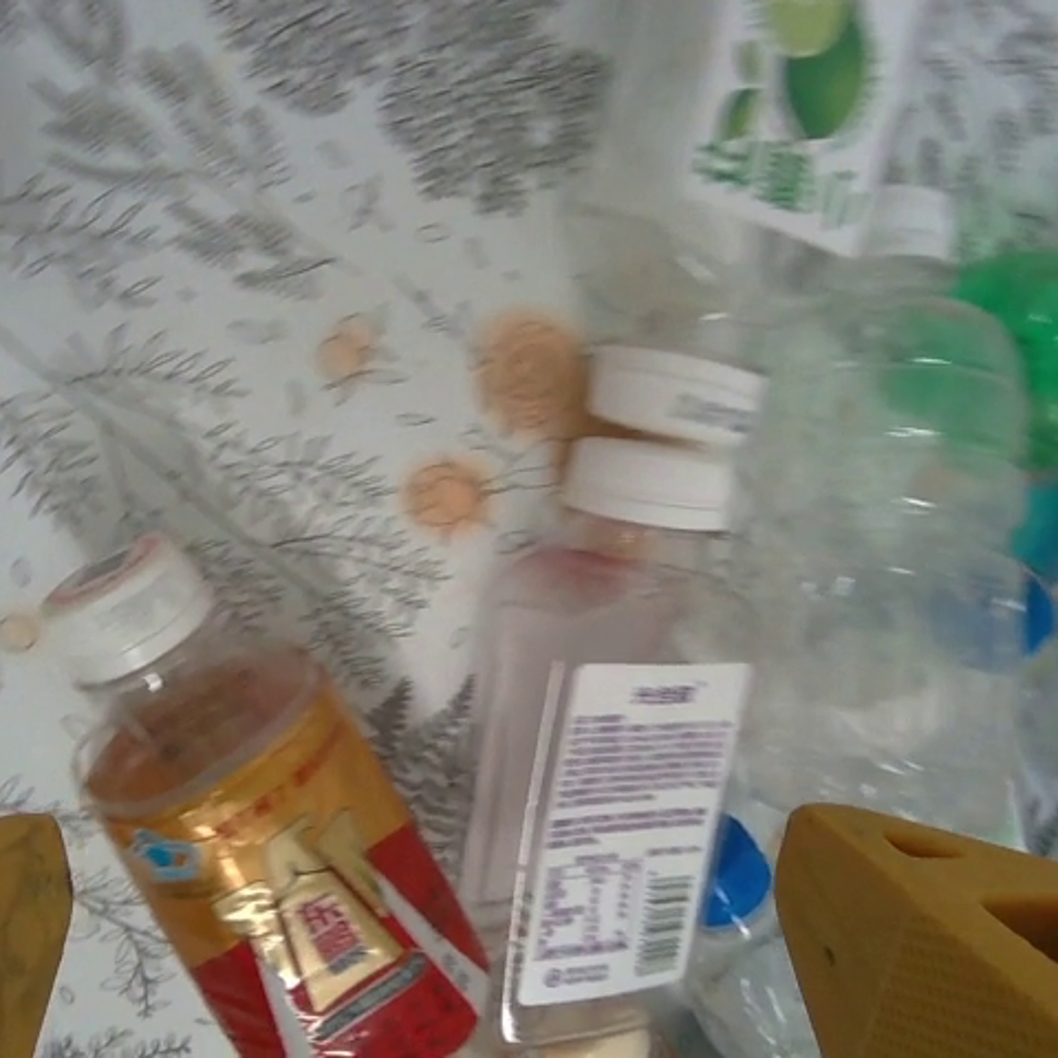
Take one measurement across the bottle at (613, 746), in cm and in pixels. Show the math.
Actual size ≈ 6.8 cm
Edges: (472, 734), (731, 757)
Apparent size = √((731 − 472)² + (757 − 734)²) = 260 px
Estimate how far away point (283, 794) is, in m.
0.165
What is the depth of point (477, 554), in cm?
23.2
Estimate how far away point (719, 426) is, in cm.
20.1
